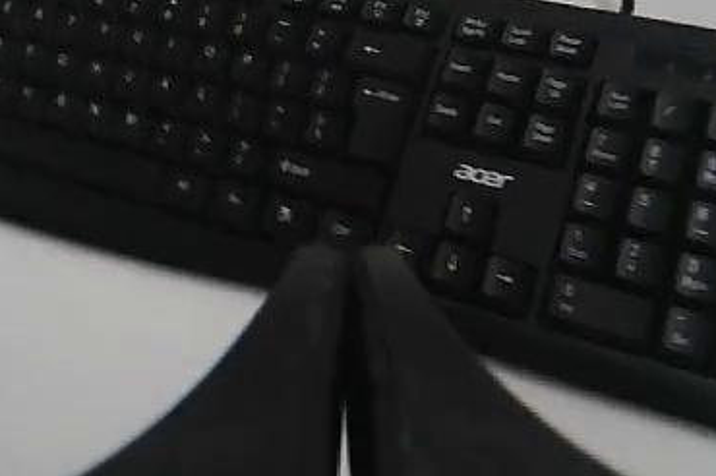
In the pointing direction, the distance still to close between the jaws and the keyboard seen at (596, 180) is 212 millimetres.
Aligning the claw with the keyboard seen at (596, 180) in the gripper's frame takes 96 millimetres right and 75 millimetres down.
